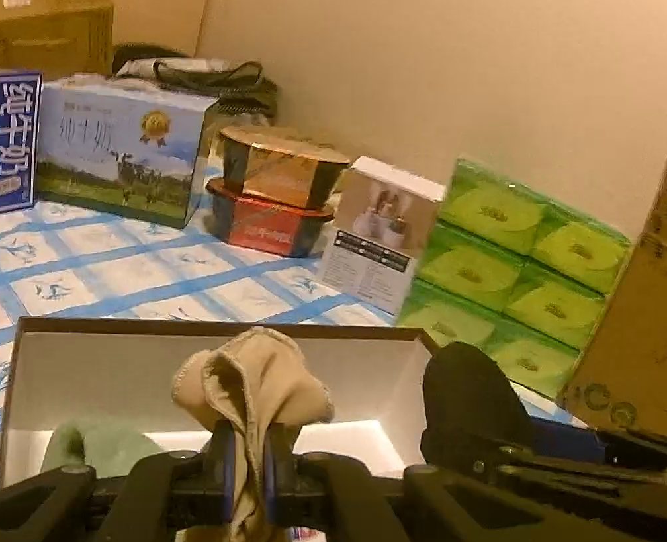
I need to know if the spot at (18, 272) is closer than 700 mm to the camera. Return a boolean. True
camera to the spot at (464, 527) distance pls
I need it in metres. About 0.069 m from the camera.
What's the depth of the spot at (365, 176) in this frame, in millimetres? The spot at (365, 176) sits about 670 mm away.
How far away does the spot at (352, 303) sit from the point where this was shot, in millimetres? 708 mm from the camera.
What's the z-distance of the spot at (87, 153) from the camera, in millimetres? About 697 mm from the camera.
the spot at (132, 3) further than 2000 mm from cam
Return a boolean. False
